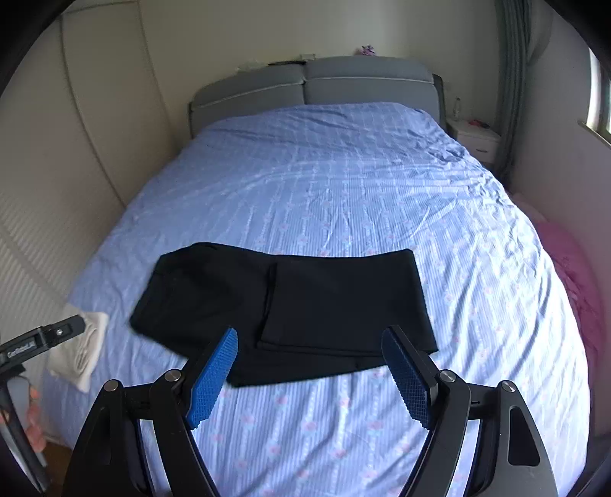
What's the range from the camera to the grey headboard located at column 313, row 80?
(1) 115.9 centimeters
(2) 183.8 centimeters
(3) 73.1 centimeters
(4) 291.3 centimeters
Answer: (1)
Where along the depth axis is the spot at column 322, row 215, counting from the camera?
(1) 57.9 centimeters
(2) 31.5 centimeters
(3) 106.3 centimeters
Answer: (1)
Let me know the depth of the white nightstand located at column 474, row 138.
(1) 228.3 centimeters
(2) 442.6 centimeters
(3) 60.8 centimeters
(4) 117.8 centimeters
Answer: (4)
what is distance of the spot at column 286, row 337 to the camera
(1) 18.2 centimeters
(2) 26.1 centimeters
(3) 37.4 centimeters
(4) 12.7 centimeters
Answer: (3)
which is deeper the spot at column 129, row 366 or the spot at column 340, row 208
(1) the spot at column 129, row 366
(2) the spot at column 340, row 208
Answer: (2)
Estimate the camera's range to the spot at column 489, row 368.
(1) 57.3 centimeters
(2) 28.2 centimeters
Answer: (2)
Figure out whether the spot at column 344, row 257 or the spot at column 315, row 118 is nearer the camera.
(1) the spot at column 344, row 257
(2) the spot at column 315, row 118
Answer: (1)
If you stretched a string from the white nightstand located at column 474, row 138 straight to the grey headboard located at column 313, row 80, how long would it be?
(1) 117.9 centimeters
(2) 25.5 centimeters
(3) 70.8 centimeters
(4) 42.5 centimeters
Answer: (1)
